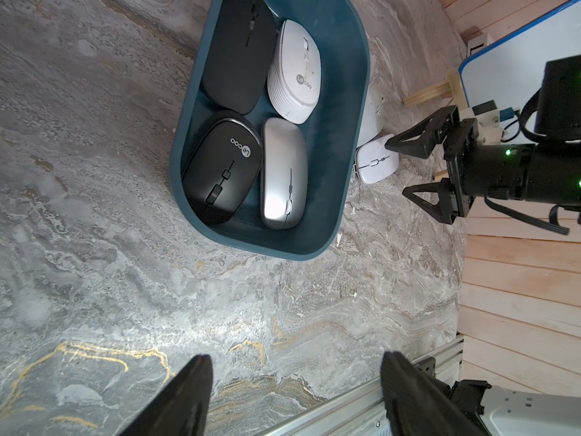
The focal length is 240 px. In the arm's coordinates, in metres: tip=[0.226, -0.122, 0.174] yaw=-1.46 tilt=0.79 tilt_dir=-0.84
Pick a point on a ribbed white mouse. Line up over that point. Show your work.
Ribbed white mouse: at (293, 72)
Going straight down, the gripper lands at: (183, 277)
Gap right in the picture ≈ 0.095 m
Gap up in the picture ≈ 0.184 m
Picture right, in the arm's axes = (cos(yaw), sin(yaw)) = (cos(-1.46), sin(-1.46)) = (0.111, -0.994)
Picture up, in the arm's axes = (-sin(yaw), cos(yaw)) = (0.994, 0.111)
Move = gap right × picture right + gap up × picture up = 0.095 × (0.111, -0.994) + 0.184 × (0.994, 0.111) = (0.193, -0.074) m
Target = tip + move = (0.226, -0.122) + (0.193, -0.074) = (0.419, -0.196) m
Distance to move = √(0.193² + (-0.074)²) = 0.207 m
Lined up before moving (within 0.02 m)? 0.207 ≥ 0.02, so no
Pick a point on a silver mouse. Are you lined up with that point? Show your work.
Silver mouse: at (283, 173)
Going straight down, the gripper lands at: (183, 277)
Gap right in the picture ≈ 0.087 m
Gap up in the picture ≈ 0.090 m
Picture right, in the arm's axes = (cos(yaw), sin(yaw)) = (cos(-1.46), sin(-1.46)) = (0.111, -0.994)
Picture up, in the arm's axes = (-sin(yaw), cos(yaw)) = (0.994, 0.111)
Move = gap right × picture right + gap up × picture up = 0.087 × (0.111, -0.994) + 0.090 × (0.994, 0.111) = (0.099, -0.076) m
Target = tip + move = (0.226, -0.122) + (0.099, -0.076) = (0.325, -0.198) m
Distance to move = √(0.099² + (-0.076)²) = 0.125 m
Lined up (within 0.02 m)? 0.125 ≥ 0.02, so no
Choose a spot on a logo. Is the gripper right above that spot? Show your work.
Logo: at (246, 151)
Going straight down, the gripper lands at: (183, 277)
Gap right in the picture ≈ 0.044 m
Gap up in the picture ≈ 0.104 m
Picture right, in the arm's axes = (cos(yaw), sin(yaw)) = (cos(-1.46), sin(-1.46)) = (0.111, -0.994)
Picture up, in the arm's axes = (-sin(yaw), cos(yaw)) = (0.994, 0.111)
Move = gap right × picture right + gap up × picture up = 0.044 × (0.111, -0.994) + 0.104 × (0.994, 0.111) = (0.108, -0.032) m
Target = tip + move = (0.226, -0.122) + (0.108, -0.032) = (0.334, -0.154) m
Distance to move = √(0.108² + (-0.032)²) = 0.113 m
Lined up (within 0.02 m)? 0.113 ≥ 0.02, so no
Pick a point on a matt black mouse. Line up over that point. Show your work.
Matt black mouse: at (237, 56)
Going straight down, the gripper lands at: (183, 277)
Gap right in the picture ≈ 0.039 m
Gap up in the picture ≈ 0.182 m
Picture right, in the arm's axes = (cos(yaw), sin(yaw)) = (cos(-1.46), sin(-1.46)) = (0.111, -0.994)
Picture up, in the arm's axes = (-sin(yaw), cos(yaw)) = (0.994, 0.111)
Move = gap right × picture right + gap up × picture up = 0.039 × (0.111, -0.994) + 0.182 × (0.994, 0.111) = (0.185, -0.019) m
Target = tip + move = (0.226, -0.122) + (0.185, -0.019) = (0.411, -0.141) m
Distance to move = √(0.185² + (-0.019)²) = 0.186 m
Lined up before moving (within 0.02 m)? 0.186 ≥ 0.02, so no
